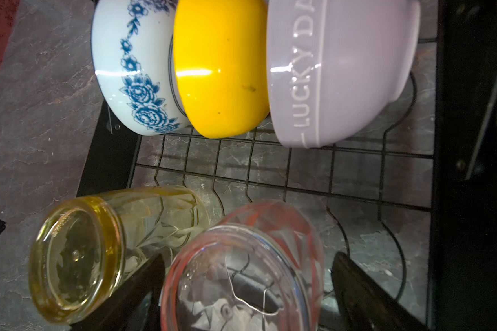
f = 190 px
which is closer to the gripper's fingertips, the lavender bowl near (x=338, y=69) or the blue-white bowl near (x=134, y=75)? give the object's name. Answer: The lavender bowl.
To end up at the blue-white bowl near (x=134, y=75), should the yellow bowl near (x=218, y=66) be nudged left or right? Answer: Left.
